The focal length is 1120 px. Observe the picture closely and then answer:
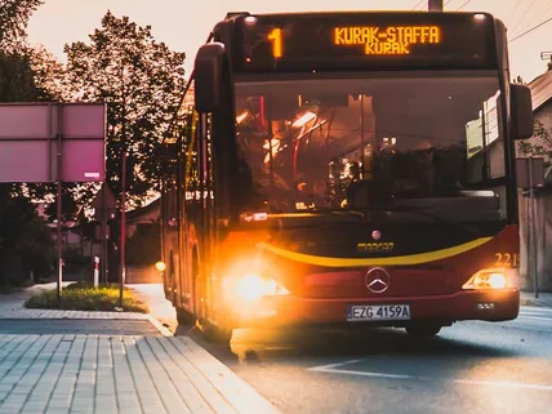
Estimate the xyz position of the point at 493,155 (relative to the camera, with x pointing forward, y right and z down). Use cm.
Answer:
(1120, 210, -50)

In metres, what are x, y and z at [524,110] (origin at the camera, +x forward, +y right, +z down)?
(11.28, 2.40, -0.94)

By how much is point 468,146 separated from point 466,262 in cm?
114

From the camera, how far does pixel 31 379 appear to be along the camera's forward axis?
26.4 ft

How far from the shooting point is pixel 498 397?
7.82m

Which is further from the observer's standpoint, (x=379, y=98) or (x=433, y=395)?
(x=379, y=98)

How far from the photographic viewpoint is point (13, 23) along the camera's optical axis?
2430cm

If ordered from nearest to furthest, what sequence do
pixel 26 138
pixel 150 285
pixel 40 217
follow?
pixel 26 138
pixel 40 217
pixel 150 285

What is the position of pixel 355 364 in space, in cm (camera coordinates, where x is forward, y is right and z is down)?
(1019, 71, 142)

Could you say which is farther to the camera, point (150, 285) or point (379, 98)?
point (150, 285)

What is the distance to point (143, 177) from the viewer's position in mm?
53071

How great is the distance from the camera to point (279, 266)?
10.6 m

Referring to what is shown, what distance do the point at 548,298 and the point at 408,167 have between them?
20009 millimetres

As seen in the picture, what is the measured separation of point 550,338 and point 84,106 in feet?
42.9

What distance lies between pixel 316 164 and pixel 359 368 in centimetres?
208

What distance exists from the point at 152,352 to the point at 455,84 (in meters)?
3.96

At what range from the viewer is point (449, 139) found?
1113 centimetres

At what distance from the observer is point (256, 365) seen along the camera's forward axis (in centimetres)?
1010

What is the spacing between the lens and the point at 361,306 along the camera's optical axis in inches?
424

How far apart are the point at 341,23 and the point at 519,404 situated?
4.90 meters

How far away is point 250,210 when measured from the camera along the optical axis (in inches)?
421

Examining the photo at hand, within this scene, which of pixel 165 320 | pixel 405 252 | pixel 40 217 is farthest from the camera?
pixel 40 217
